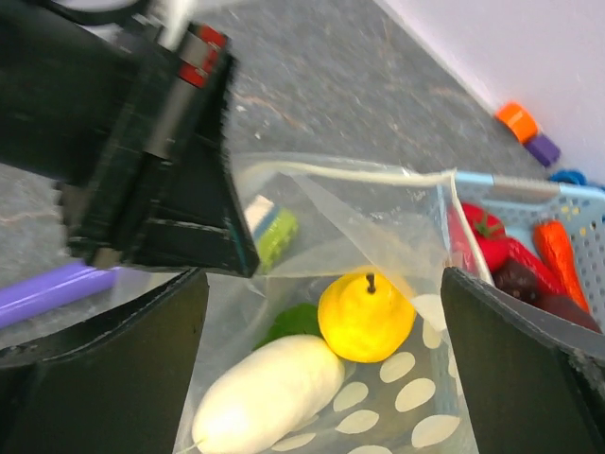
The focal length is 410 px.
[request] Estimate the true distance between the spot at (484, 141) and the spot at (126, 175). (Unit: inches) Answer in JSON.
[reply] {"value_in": 20.8}
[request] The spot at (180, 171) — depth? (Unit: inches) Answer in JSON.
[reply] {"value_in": 7.0}
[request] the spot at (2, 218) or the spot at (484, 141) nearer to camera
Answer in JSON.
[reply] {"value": "spot at (2, 218)"}
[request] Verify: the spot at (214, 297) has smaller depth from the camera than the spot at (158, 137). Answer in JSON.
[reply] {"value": false}
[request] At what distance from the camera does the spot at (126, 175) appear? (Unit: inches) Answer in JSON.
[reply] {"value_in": 5.7}
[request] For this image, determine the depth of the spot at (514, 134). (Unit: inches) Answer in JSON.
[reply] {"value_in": 22.0}
